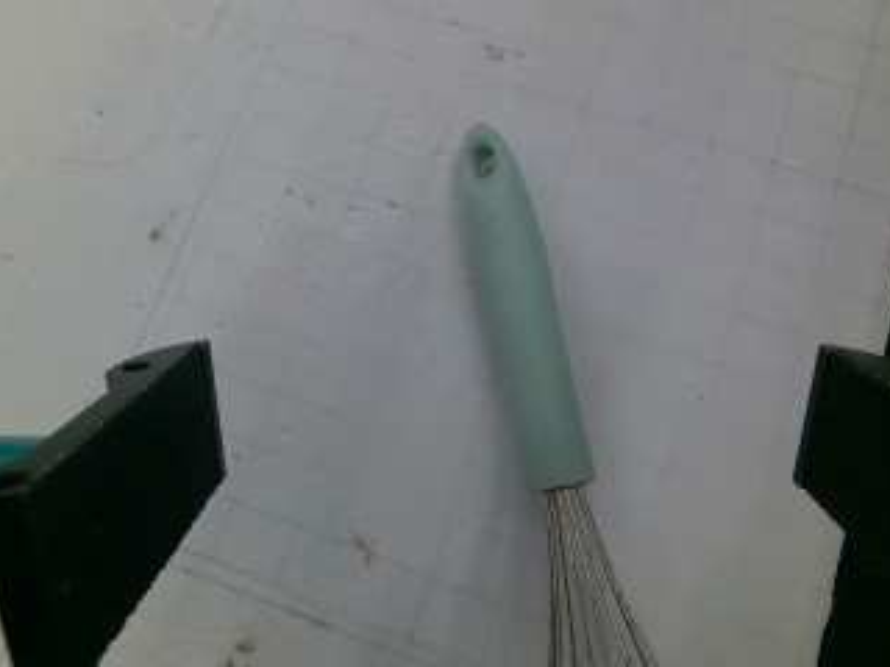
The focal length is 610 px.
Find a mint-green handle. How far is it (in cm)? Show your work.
Pixel: (507, 248)
Edge pixels: (478, 125), (559, 486)
Size in the image = √((559 - 478)² + (486 - 125)²) = 370 px
True size ≈ 12.4 cm
Distance = focal length · true size / size in the image = 610 · 12.4 / 370 = 20.4 cm
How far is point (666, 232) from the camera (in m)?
0.217
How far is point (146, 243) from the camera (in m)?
0.224
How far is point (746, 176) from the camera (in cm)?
22.0
